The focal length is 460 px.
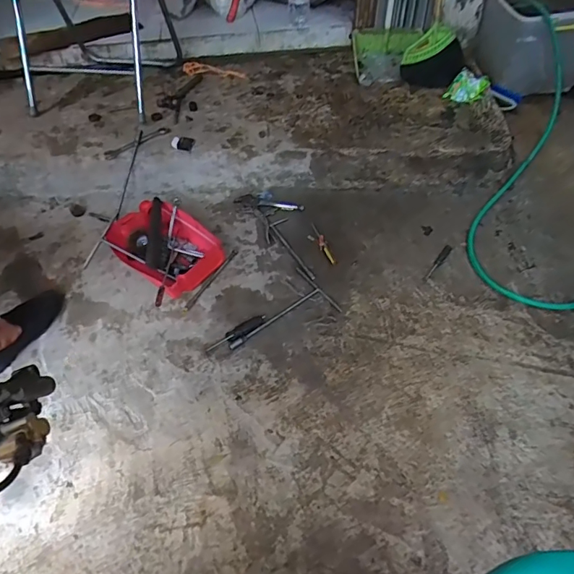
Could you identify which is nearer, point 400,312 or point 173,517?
point 173,517

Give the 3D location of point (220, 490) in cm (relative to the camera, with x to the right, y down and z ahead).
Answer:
(-14.3, 43.7, 99.2)

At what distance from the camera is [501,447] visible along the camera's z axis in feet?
3.37

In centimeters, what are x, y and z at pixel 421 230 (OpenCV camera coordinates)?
(40.3, -16.8, 139.0)

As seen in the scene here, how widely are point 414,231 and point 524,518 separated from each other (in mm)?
788

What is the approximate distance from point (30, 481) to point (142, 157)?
3.096ft

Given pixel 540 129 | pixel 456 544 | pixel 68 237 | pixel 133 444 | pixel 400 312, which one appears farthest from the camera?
pixel 540 129

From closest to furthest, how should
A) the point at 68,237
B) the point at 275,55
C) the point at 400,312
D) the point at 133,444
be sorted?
the point at 133,444 < the point at 400,312 < the point at 68,237 < the point at 275,55

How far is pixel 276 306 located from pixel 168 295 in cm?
29.7

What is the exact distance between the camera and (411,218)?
140.6 cm

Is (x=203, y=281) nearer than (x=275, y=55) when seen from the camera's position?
Yes

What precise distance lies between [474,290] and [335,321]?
15.88 inches

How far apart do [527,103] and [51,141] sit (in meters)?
1.65

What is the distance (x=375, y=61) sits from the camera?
1690mm

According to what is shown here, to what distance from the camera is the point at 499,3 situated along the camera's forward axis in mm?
1638

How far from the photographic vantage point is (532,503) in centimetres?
95.7

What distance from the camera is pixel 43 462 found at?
103.1cm

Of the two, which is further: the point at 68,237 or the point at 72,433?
the point at 68,237

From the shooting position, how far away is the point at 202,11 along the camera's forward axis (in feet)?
6.15

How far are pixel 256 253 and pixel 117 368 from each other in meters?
0.50

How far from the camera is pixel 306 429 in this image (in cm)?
106.6

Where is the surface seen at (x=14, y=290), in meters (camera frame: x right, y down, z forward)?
(-0.770, 0.011, 1.304)

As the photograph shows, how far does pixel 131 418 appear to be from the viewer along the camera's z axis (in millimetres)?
1088
